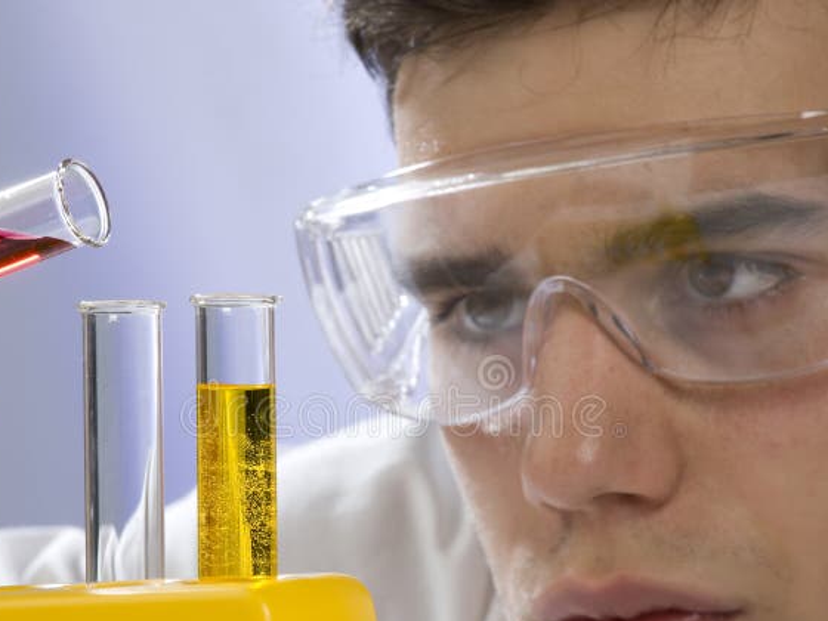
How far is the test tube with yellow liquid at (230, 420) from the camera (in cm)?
64.9
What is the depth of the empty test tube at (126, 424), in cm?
65.9
